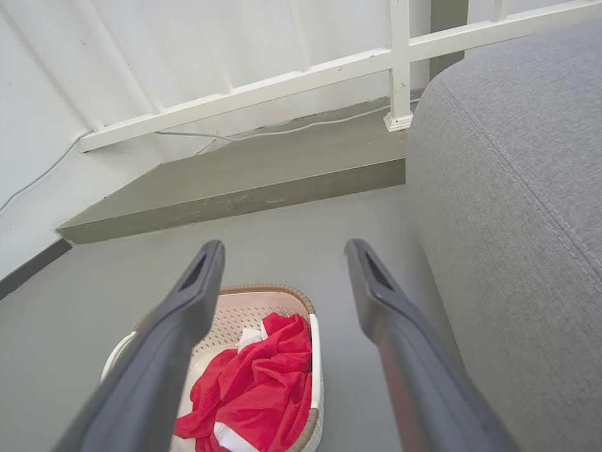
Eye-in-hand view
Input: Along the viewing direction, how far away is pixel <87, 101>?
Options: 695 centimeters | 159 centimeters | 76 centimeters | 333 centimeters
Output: 76 centimeters
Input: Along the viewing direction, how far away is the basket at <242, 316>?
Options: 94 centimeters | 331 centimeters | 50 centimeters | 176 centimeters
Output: 50 centimeters
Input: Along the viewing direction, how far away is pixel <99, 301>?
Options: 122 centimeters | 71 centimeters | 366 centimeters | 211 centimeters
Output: 71 centimeters
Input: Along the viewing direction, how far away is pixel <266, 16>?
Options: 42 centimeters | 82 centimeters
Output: 82 centimeters
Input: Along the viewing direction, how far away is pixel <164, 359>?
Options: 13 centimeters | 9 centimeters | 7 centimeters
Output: 7 centimeters
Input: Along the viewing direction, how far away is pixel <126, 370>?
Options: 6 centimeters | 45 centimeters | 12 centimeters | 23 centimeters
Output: 6 centimeters
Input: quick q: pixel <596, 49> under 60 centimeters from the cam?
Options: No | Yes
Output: Yes
